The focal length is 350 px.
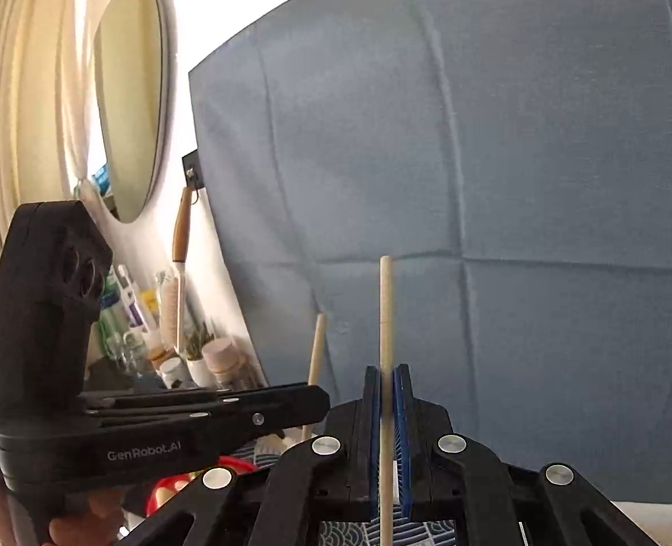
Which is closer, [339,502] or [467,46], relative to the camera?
[339,502]

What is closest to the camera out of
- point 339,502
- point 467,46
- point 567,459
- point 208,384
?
point 339,502

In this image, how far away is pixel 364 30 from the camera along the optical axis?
27.0cm

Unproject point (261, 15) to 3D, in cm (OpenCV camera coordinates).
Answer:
(-10.0, -30.9, 33.3)

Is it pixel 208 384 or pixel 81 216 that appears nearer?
pixel 81 216

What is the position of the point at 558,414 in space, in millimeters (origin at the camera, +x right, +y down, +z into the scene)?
(215, 138, 272)

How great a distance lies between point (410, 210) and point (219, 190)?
0.30 metres

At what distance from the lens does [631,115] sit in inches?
6.43

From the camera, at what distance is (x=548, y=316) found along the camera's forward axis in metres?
0.25

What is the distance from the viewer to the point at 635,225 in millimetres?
186

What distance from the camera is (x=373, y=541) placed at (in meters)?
0.33

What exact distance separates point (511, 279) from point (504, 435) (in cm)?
18.4

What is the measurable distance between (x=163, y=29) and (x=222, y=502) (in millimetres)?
684

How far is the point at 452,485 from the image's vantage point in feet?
0.21

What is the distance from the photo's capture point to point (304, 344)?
0.48 metres

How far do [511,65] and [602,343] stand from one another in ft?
0.79

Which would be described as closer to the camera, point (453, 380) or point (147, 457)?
point (147, 457)

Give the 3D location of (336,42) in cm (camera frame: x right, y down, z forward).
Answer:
(-0.6, -22.6, 29.2)

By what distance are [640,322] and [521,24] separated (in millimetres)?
255

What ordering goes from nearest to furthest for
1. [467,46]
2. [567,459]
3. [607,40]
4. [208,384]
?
[607,40]
[467,46]
[567,459]
[208,384]

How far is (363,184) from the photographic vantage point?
12.92 inches

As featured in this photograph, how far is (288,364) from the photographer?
52.3cm

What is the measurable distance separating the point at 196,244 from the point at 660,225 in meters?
0.62
